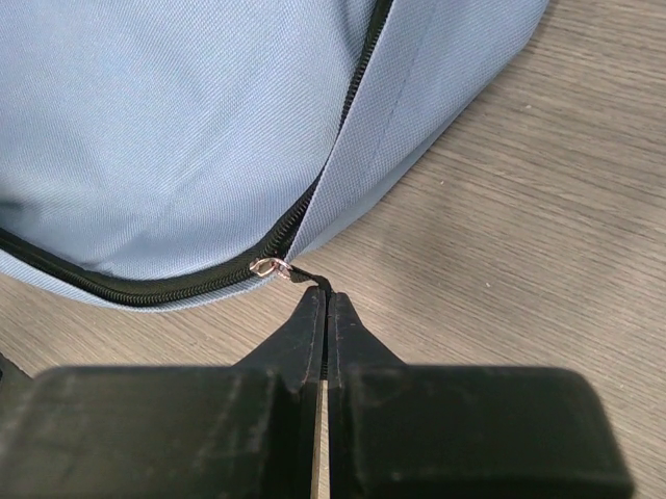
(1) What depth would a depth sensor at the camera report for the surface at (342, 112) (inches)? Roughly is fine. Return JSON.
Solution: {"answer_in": 6}
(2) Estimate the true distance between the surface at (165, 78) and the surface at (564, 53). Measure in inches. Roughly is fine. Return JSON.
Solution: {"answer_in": 7}
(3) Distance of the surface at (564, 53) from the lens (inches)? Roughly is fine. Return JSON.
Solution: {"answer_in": 7}
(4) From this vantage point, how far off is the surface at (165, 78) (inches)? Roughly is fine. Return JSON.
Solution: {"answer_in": 7}
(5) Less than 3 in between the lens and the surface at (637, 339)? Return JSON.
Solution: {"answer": false}
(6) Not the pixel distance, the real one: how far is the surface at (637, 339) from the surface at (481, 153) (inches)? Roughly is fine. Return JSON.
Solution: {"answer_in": 4}
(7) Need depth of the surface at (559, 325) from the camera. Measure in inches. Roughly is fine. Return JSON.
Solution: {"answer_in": 7}
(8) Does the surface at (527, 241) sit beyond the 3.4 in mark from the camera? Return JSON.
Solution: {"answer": true}
